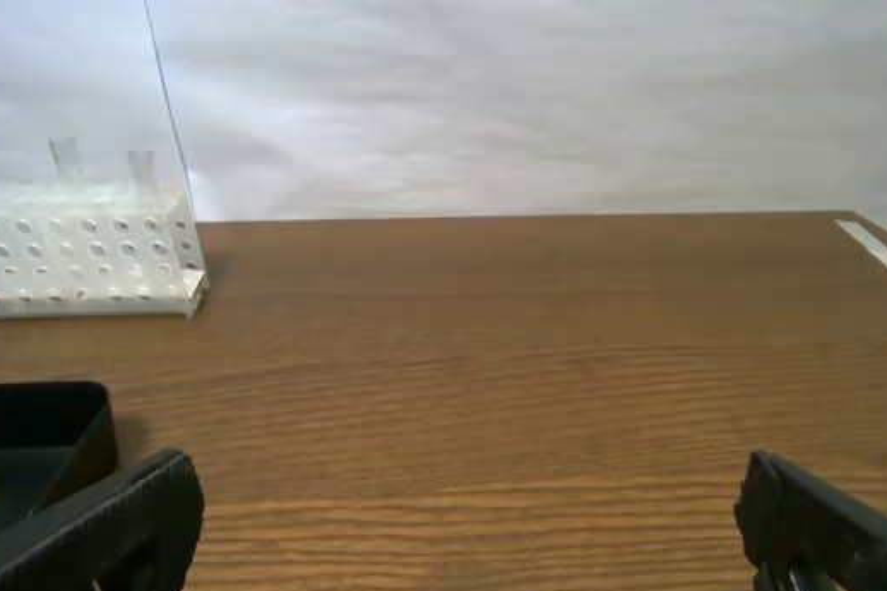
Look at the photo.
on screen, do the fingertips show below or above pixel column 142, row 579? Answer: above
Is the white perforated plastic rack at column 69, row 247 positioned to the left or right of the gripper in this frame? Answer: left
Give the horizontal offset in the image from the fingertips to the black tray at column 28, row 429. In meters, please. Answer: left: 0.264 m
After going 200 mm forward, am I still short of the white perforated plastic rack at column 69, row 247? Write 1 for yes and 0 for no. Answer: 1
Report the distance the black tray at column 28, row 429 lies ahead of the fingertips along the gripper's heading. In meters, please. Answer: approx. 0.143 m
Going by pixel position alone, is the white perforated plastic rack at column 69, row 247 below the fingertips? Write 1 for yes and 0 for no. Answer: 0
